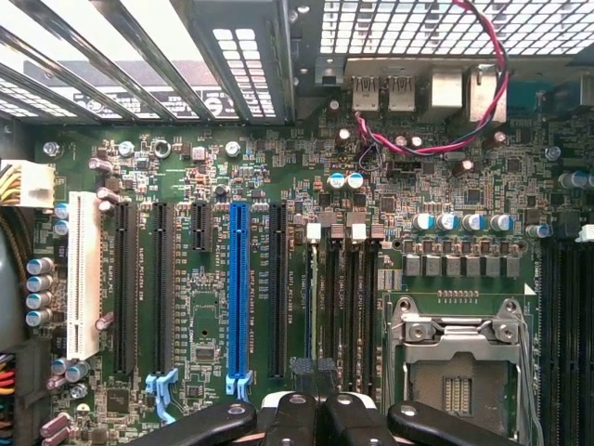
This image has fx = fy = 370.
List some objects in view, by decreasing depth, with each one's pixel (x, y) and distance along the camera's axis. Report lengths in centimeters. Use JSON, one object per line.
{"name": "black RAM slot", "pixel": [331, 297], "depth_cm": 19.5}
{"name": "black expansion slot", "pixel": [351, 313], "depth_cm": 19.4}
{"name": "black RAM slot", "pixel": [369, 305], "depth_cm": 19.4}
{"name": "silver capacitor", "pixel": [103, 166], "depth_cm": 19.3}
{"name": "silver capacitor", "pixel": [42, 282], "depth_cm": 19.3}
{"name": "silver capacitor", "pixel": [39, 266], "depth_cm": 19.2}
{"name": "silver capacitor", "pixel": [34, 301], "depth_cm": 19.1}
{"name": "silver capacitor", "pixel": [36, 318], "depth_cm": 19.1}
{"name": "silver capacitor", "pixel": [77, 372], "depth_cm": 19.1}
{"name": "black RAM slot", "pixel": [200, 220], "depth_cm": 19.1}
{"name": "black RAM slot", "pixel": [125, 242], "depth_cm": 19.1}
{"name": "black RAM slot", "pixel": [277, 216], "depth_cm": 19.1}
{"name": "black RAM slot", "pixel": [163, 214], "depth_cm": 19.1}
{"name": "black RAM slot", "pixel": [550, 296], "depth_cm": 19.0}
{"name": "blue expansion slot", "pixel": [238, 372], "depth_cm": 18.9}
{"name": "silver capacitor", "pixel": [104, 193], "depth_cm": 18.9}
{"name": "green computer motherboard", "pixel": [241, 242], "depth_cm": 18.8}
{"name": "white PCI slot", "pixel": [84, 232], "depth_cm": 18.8}
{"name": "silver capacitor", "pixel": [103, 323], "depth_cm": 18.8}

